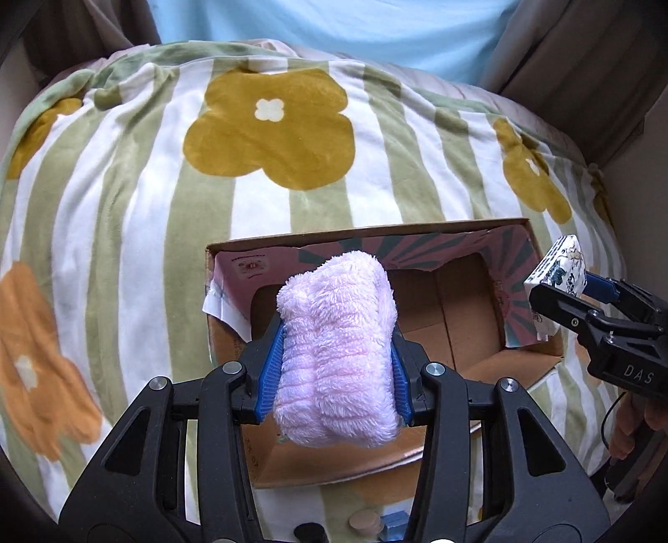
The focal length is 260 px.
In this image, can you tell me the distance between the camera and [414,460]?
0.460ft

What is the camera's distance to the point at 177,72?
324mm

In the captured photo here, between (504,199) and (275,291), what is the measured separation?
41.8 centimetres

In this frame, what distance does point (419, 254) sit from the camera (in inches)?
9.62

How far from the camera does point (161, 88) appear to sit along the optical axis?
305 mm

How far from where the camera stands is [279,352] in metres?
0.09

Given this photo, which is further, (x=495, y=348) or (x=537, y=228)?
(x=537, y=228)

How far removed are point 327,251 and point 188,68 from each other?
0.46 m

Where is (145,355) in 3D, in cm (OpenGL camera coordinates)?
(-20.2, -10.4, -20.7)

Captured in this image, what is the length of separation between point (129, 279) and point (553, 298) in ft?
1.20

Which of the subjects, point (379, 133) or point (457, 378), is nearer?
point (457, 378)

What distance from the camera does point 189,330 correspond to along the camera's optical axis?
0.743 feet

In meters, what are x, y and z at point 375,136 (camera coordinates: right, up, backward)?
(0.060, 0.179, -0.351)

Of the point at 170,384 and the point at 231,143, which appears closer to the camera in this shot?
the point at 170,384

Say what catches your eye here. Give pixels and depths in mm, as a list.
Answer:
- blanket (138,201): 233 mm
- pink towel (336,355): 89 mm

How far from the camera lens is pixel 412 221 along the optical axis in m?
0.32

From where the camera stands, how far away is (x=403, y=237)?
204mm

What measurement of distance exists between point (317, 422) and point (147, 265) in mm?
242
